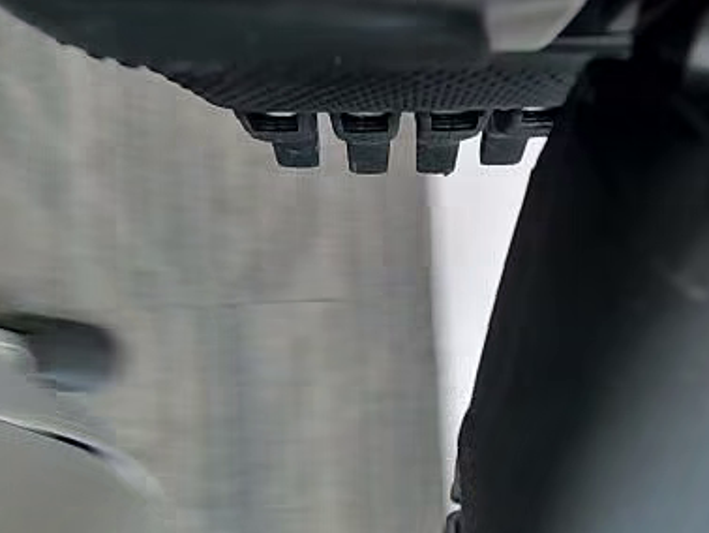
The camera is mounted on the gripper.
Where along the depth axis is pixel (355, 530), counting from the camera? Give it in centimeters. Somewhere near 71.2 cm.
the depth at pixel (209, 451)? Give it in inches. Approximately 25.0 in.
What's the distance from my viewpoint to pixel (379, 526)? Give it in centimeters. Close to 72.8 cm.
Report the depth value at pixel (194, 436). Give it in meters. It's roughly 0.629 m from the lens.
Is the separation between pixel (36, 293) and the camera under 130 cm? Yes
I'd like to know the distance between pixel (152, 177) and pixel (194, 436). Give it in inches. My estimate is 11.4 in.
